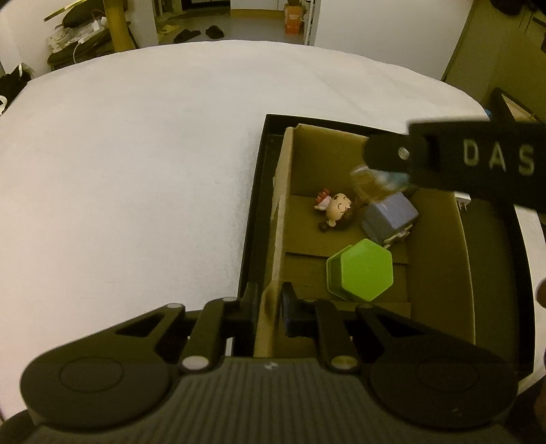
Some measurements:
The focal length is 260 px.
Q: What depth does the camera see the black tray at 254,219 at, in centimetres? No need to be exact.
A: Around 25 cm
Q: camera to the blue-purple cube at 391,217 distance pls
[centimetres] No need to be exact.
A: Around 21 cm
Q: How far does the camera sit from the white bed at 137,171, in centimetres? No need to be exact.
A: Around 29 cm
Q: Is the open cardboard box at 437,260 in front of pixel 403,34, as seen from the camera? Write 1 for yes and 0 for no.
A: 1
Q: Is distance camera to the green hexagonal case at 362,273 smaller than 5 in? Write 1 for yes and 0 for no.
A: 0
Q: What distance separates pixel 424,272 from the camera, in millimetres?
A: Around 203 mm
